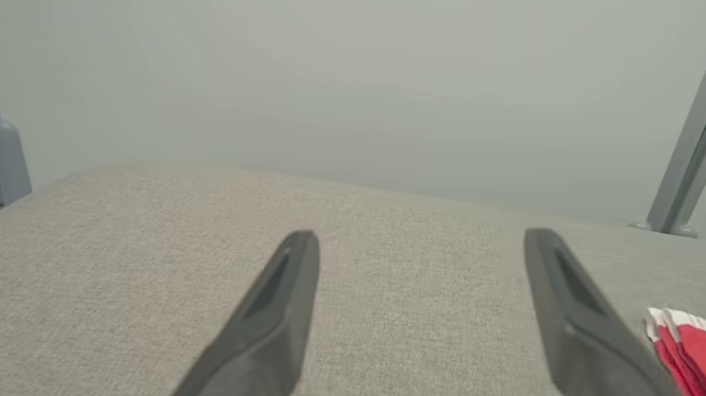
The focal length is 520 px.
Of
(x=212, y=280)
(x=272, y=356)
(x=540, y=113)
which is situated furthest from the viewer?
(x=540, y=113)

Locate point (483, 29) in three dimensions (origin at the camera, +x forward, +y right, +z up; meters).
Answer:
(0.644, 0.165, 0.214)

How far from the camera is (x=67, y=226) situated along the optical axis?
383 millimetres

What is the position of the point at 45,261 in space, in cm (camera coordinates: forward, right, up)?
(34.2, -18.5, -3.9)

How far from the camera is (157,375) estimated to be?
25.5 centimetres

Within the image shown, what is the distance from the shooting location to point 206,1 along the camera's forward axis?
2.299ft

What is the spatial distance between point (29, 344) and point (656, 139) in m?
0.70

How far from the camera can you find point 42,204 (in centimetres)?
42.0

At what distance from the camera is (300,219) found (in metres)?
0.40

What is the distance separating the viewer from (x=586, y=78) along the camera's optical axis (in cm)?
64.2

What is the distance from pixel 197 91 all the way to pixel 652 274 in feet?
2.06

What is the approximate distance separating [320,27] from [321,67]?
0.05 meters

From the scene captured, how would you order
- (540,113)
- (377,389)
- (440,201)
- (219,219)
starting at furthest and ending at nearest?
(540,113) → (440,201) → (219,219) → (377,389)

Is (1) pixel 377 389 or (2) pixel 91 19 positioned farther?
(2) pixel 91 19

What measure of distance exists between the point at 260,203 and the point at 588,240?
26.3 cm

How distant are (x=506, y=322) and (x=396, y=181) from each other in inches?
18.87

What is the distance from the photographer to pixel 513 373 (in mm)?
255

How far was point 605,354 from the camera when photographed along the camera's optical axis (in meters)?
0.07

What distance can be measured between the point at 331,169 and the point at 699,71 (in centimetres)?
51.4

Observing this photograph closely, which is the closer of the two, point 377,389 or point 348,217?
point 377,389

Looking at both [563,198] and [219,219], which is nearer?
[219,219]

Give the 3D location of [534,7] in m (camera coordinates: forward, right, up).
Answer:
(0.619, 0.223, 0.236)

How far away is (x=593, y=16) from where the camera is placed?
0.61 metres
